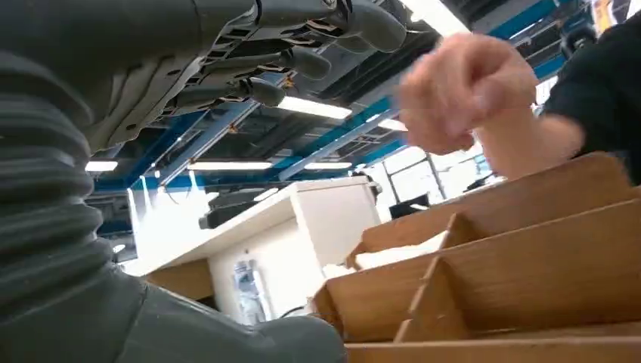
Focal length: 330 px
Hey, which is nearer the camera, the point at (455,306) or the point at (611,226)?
The point at (611,226).
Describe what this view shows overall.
A dark grey robot hand fills the left side of the view, in a large indoor space with long ceiling lights and blue beams. On the right is a brown wooden organizer with dividers, with a person's blurry hand above it. A white cabinet-like structure with a clear bottle stands behind.
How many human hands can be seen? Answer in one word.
One
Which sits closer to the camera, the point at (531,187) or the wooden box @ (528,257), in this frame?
The wooden box @ (528,257).
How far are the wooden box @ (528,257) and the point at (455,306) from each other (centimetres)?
Roughly 5.2cm.
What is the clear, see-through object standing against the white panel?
A plastic bottle
